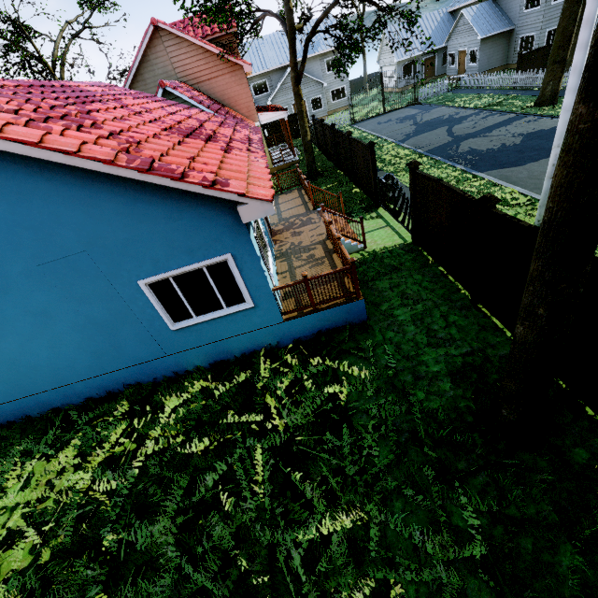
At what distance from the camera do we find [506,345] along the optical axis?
613cm

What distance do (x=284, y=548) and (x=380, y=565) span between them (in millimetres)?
1342

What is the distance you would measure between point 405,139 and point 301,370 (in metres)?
20.4

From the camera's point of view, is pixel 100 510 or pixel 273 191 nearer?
pixel 273 191

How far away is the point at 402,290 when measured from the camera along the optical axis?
8.22m

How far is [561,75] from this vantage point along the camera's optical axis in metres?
17.0

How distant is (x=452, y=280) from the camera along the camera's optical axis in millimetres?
8086

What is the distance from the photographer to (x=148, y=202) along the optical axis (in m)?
5.27

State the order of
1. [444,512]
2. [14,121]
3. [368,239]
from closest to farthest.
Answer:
[444,512], [14,121], [368,239]

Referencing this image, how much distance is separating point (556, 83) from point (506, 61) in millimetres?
18530

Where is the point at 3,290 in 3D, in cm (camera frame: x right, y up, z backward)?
(-579, 17, -586)

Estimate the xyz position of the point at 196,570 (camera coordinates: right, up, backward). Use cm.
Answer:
(-160, -425, -468)

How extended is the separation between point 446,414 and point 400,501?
5.54 feet

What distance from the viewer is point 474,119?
20328 millimetres

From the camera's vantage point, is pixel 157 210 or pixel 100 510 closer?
pixel 157 210

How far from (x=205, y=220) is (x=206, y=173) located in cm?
85

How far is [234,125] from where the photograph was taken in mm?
11430

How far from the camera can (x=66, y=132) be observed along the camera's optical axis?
4.90 metres

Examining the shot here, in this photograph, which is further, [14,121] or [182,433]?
[182,433]

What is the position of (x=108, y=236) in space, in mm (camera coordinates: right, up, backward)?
(-3513, 1148, -5523)

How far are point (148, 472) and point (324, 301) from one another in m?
5.17

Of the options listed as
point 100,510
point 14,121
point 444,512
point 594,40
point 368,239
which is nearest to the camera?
point 594,40

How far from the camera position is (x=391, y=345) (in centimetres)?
681
